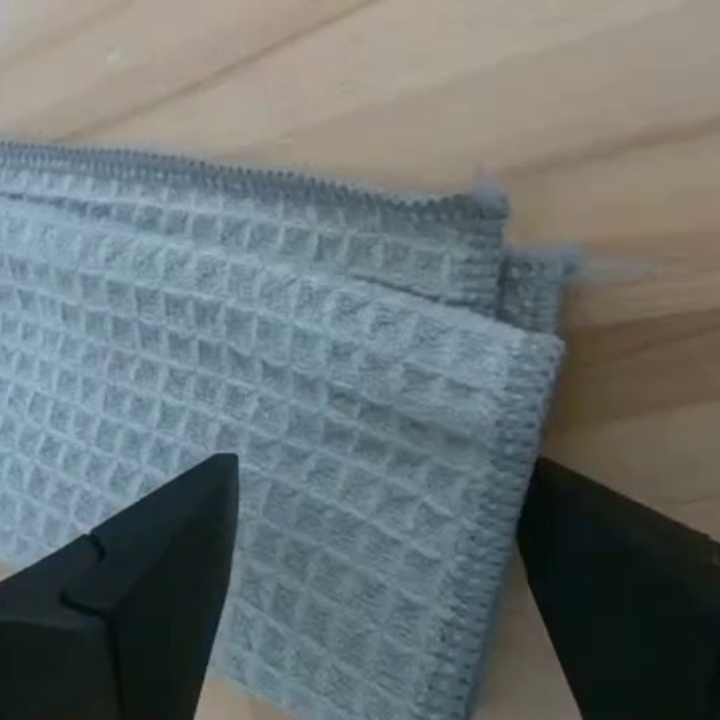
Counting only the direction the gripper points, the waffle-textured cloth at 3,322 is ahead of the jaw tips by 4.5 centimeters.
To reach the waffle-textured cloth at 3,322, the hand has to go left.
